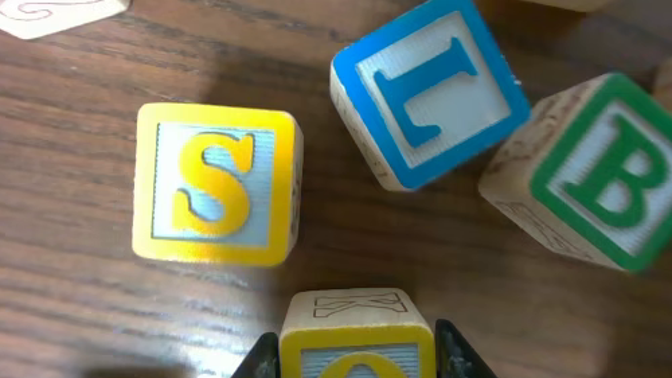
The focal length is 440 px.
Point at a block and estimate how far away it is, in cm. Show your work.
Position in the image: (428, 97)
Opposite edges: (387, 25), (464, 161)
Size in pixels = √((464 - 387)² + (161 - 25)²) = 156 px
Physical size ≈ 3.0 cm
Distance from the camera = focal length · physical size / size in pixels = 440 · 3.0 / 156 = 8.5 cm
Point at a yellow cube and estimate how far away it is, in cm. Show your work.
Position in the image: (356, 335)
Opposite edges: (281, 369), (434, 369)
Size in pixels = 434 - 281 = 153 px
Physical size ≈ 2.9 cm
Distance from the camera = focal length · physical size / size in pixels = 440 · 2.9 / 153 = 8.3 cm
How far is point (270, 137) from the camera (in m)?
0.083
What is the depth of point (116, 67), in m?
0.111
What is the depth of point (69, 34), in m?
0.110
